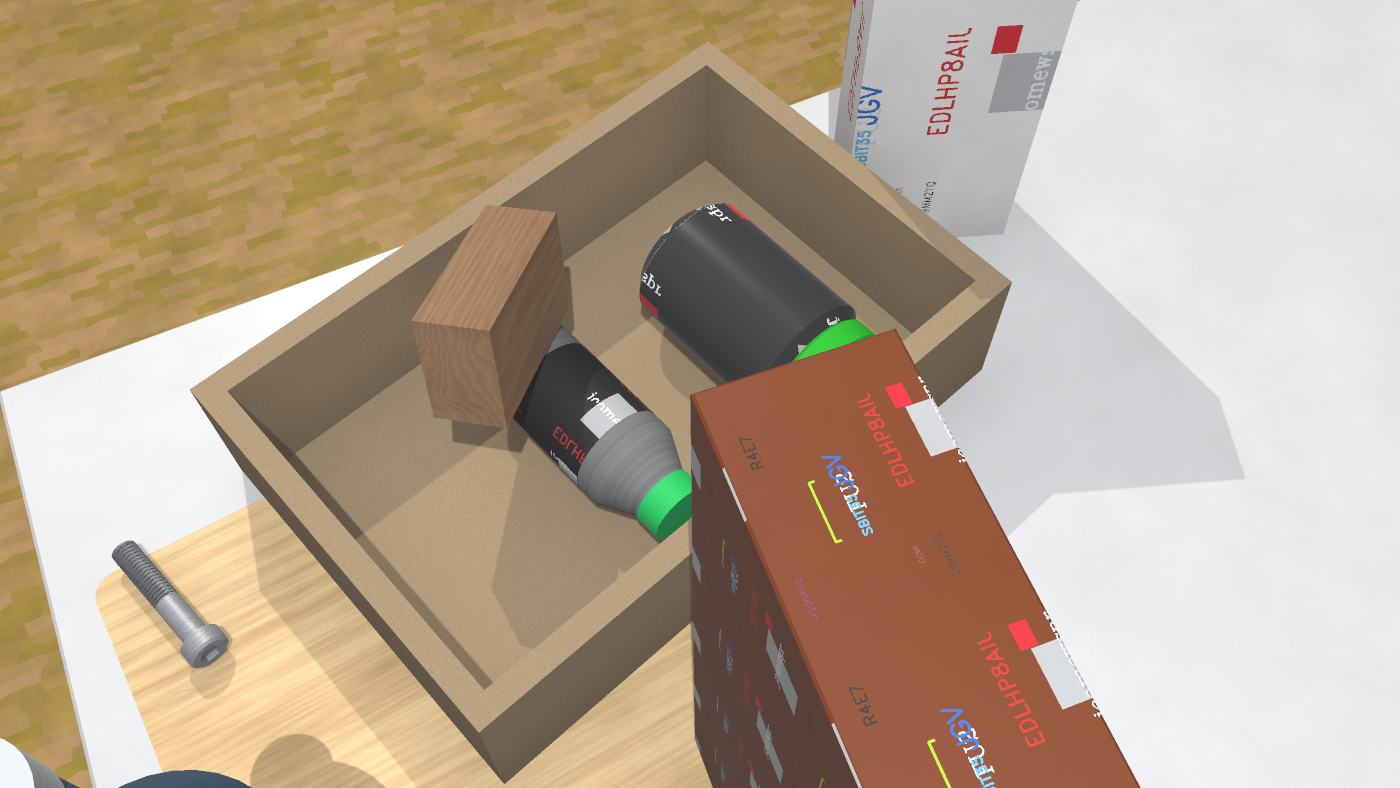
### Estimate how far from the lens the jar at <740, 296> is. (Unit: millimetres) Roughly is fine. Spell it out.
Six hundred four millimetres.

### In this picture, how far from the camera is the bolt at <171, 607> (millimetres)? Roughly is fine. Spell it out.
Five hundred eighty-three millimetres.

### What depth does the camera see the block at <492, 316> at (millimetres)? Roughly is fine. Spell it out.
Five hundred thirty-seven millimetres.

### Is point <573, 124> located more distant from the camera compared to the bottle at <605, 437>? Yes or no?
Yes.

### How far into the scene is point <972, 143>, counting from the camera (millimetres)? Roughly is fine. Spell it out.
Six hundred thirty-nine millimetres.

